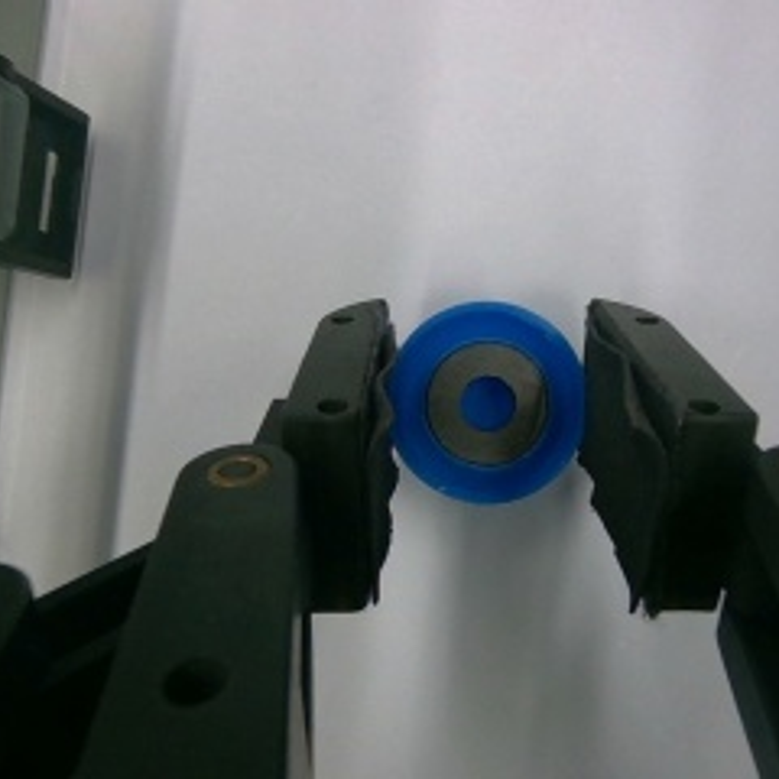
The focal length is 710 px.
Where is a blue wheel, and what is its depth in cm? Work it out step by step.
Position in the image: (485, 384)
Opposite edges: (486, 303), (486, 501)
Span in the image = 501 - 303 = 198 px
Physical span: about 2.7 cm
Distance = focal length * physical span / span in the image = 710 * 2.7 / 198 = 9.7 cm
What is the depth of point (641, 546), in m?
0.08
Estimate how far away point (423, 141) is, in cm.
11.8
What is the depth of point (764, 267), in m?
0.12
